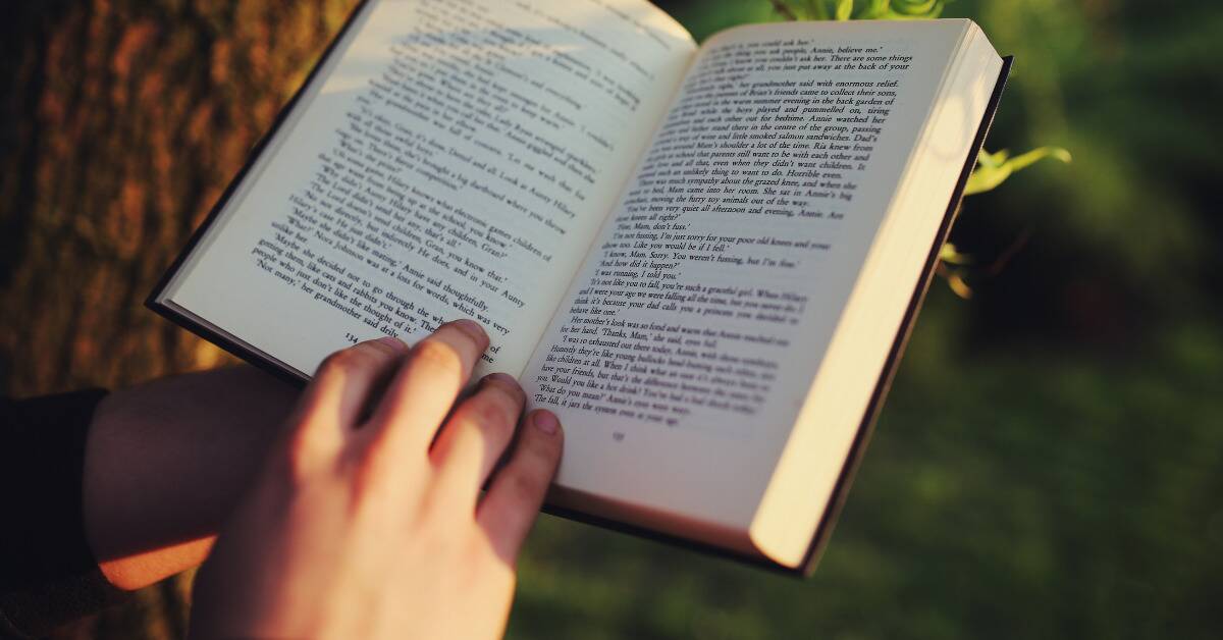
The green leaf at (1007, 166) lies at roughly 45.6 centimeters from the camera.
The range from the camera to the right page at (733, 267) is 39.6 centimeters.
Pixel (200, 156) lies at roughly 56.4 centimeters from the camera.
The distance between the lens and pixel (322, 516) is 32.4 centimeters.
The estimated distance from the right page at (733, 267) to the green leaf at (1007, 166) is 13.8 centimeters.
The photo places pixel (725, 82) at a depth of 44.9 centimeters.
The camera is separated from pixel (827, 169) by 40.0 centimeters.
